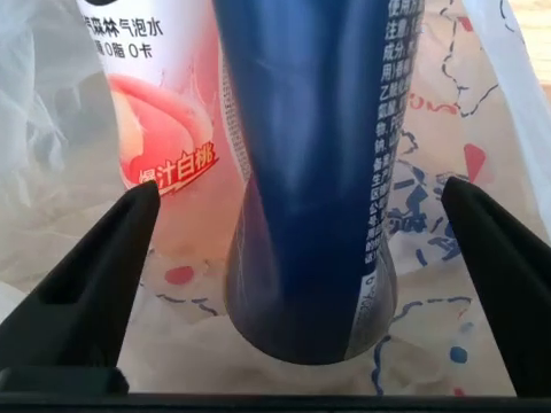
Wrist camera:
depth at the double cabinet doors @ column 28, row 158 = not in this picture
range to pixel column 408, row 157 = 22.2 cm
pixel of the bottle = column 158, row 115
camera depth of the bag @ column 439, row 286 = 14.8 cm
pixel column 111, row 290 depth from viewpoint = 8.5 cm
